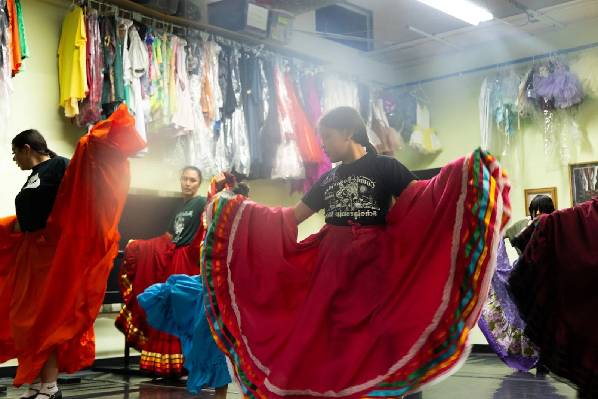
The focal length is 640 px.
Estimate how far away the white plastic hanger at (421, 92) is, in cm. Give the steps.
Endpoints: (418, 80), (429, 103)
Physical span ≈ 32.0 cm
Apparent span = sqrt((429 - 418)^2 + (103 - 80)^2) = 25 px
Distance = focal length * physical span / apparent span = 640 * 32.0 / 25 = 819.2 cm
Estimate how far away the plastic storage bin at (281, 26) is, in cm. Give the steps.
Endpoints: (281, 10), (281, 44)
Physical span ≈ 35.0 cm
Apparent span = 44 - 10 = 34 px
Distance = focal length * physical span / apparent span = 640 * 35.0 / 34 = 658.8 cm
